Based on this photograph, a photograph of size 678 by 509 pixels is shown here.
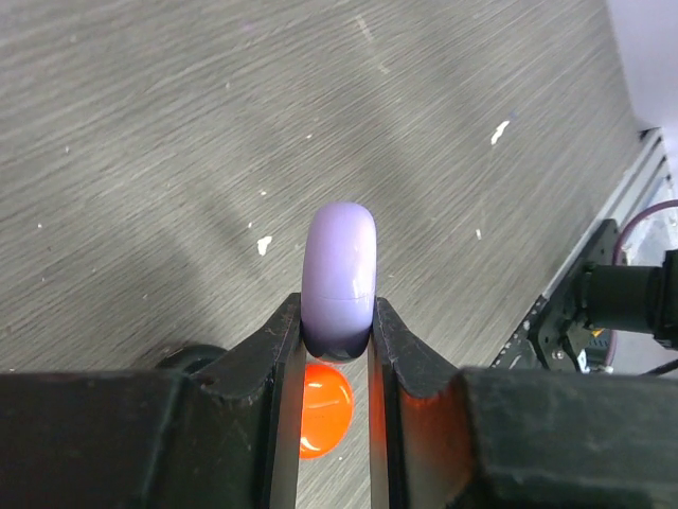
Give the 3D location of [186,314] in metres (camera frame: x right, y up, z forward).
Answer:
(-0.072, -0.027, 0.195)

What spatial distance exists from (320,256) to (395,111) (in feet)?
0.64

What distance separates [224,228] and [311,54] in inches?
4.48

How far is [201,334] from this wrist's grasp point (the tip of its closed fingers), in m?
0.08

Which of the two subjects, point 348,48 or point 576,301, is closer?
point 348,48

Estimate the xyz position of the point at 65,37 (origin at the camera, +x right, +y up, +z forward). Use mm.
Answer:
(-111, 89, 167)

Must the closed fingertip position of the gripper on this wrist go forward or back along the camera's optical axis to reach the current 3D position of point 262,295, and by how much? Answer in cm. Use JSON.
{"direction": "forward", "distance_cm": 6.8}

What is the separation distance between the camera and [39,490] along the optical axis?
0.094 feet

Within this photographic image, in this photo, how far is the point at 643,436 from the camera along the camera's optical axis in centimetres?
3.1

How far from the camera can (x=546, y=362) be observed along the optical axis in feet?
1.22

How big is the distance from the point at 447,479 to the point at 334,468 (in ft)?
0.71

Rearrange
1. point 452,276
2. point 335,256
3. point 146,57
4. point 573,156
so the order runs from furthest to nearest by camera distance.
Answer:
1. point 573,156
2. point 452,276
3. point 146,57
4. point 335,256

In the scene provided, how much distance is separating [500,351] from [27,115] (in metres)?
0.34

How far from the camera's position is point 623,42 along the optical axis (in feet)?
1.69

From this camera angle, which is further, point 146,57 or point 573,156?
point 573,156

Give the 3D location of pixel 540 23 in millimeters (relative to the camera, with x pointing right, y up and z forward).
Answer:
(189, 218, 385)

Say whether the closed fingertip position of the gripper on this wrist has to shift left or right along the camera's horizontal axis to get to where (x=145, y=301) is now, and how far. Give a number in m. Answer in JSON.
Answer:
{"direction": "left", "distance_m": 0.084}

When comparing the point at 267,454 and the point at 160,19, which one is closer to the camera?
the point at 267,454

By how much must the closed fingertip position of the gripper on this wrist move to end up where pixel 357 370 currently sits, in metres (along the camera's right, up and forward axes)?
(0.014, -0.053, 0.106)

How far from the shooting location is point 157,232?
0.616 feet

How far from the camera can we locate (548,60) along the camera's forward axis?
39.2 cm

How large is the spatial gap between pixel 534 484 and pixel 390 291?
0.24 m

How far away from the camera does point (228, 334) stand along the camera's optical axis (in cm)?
20.7

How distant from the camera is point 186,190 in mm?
195

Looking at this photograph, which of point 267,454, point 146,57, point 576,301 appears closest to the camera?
point 267,454

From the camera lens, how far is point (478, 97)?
327 millimetres

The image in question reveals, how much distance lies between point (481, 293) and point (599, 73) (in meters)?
0.32
